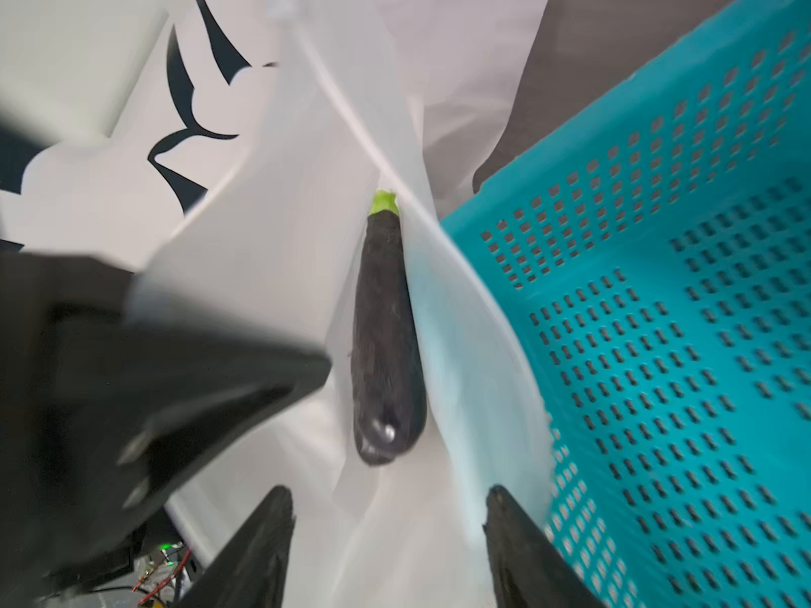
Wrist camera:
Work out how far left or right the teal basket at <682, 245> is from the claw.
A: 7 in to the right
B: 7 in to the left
A
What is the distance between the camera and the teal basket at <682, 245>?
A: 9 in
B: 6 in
A
